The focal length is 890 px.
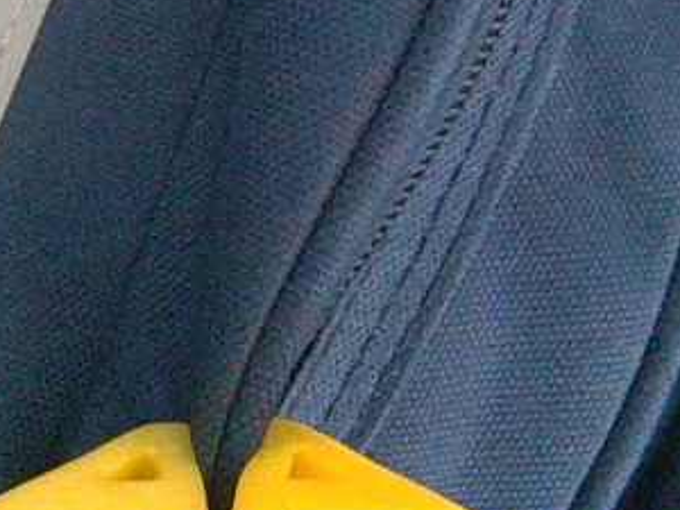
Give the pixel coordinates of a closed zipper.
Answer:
(463, 134)

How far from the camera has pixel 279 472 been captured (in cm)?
8.2

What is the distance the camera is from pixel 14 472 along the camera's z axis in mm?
101

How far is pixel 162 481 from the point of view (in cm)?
7.9

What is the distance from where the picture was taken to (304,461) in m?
0.085

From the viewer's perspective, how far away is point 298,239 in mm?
85

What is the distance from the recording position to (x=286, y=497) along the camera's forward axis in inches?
3.04
